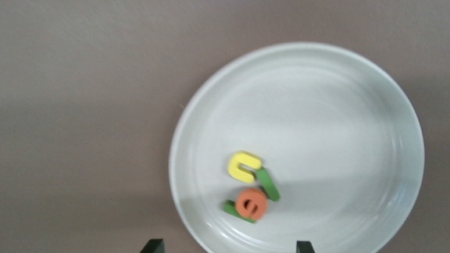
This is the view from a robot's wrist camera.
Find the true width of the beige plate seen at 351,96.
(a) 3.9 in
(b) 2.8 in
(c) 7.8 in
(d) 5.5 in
(c)
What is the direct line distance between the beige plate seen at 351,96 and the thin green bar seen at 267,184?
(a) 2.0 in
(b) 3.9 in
(b)
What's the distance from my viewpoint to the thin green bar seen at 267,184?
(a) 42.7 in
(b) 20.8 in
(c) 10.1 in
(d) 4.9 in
(c)
